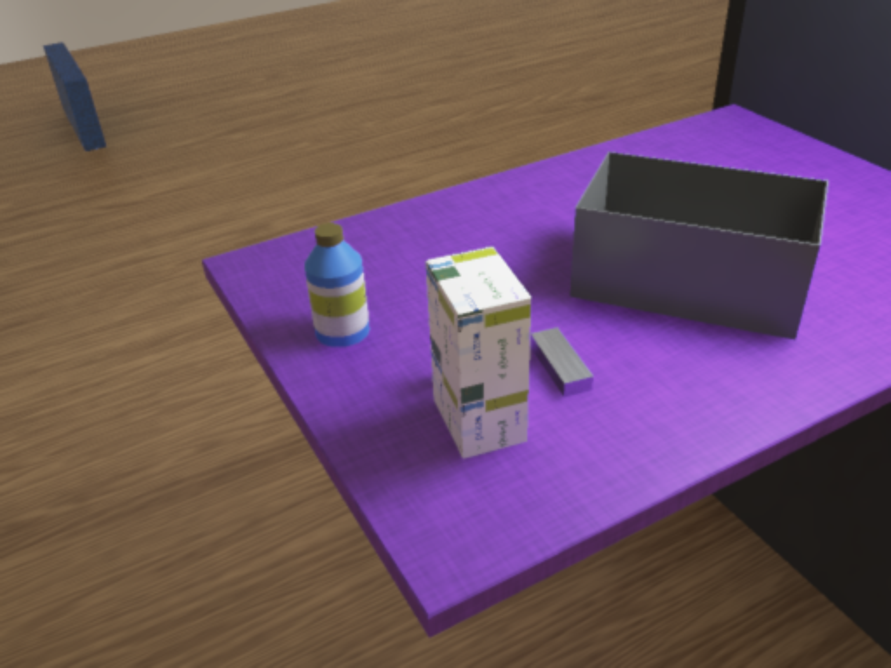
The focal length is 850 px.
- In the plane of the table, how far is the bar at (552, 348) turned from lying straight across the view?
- 72°.
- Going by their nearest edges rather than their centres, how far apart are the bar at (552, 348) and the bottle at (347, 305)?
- 7.4 in.
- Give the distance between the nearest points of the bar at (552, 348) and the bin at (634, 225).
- 3.6 in.
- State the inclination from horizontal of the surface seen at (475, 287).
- 0°.
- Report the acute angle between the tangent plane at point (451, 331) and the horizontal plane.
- 90°.
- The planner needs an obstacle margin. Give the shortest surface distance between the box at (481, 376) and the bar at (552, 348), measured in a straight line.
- 2.4 in.
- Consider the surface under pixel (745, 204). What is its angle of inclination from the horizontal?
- 90°.
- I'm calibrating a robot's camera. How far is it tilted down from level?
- 37°.
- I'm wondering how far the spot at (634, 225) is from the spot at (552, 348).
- 6.6 in.
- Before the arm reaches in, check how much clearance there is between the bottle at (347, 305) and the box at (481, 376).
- 5.4 in.
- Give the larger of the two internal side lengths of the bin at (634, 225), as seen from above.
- 10.0 in.
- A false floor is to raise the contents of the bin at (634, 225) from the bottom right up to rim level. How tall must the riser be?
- 4.7 in.
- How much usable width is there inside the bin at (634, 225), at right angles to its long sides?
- 6.0 in.
